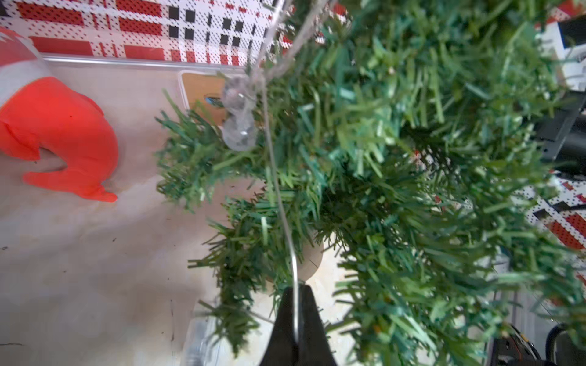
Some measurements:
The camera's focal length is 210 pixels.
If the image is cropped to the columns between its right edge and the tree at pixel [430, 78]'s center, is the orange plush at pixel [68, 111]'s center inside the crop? no
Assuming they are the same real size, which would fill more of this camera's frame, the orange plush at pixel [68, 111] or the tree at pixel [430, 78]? the tree
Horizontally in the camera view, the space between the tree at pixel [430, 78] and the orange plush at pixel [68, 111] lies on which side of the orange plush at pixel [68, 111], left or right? right
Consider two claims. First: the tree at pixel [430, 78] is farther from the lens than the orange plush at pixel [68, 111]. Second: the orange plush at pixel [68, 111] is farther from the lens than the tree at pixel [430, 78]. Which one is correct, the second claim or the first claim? the second claim
